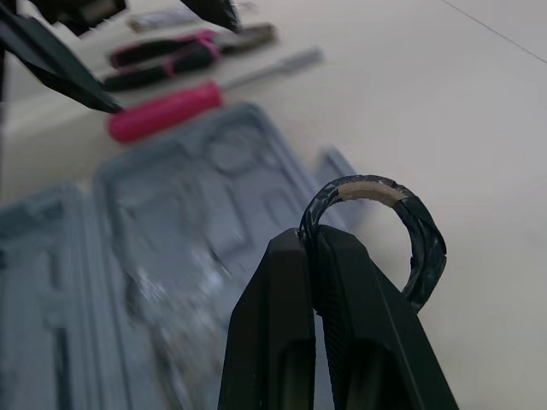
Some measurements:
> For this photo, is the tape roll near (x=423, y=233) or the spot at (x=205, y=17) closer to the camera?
The tape roll near (x=423, y=233).
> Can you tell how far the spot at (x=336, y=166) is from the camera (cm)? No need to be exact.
Around 21 centimetres.
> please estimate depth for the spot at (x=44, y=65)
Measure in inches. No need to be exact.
Around 6 inches.
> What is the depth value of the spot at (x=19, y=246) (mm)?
Around 212 millimetres.
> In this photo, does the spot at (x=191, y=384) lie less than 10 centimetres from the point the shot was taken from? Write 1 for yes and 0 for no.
0
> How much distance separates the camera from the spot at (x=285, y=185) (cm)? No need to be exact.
Around 20 centimetres.
